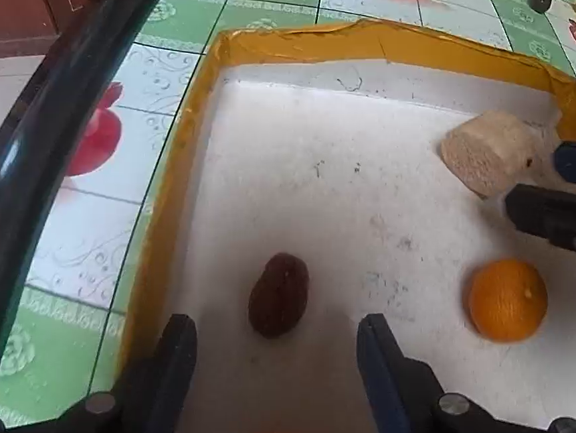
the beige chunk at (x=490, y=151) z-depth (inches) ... 5.9
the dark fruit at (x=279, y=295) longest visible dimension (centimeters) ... 2.9
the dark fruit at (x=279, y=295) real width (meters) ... 0.019
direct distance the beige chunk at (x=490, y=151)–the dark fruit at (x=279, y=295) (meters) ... 0.103
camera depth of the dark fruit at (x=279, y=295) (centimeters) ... 13.5
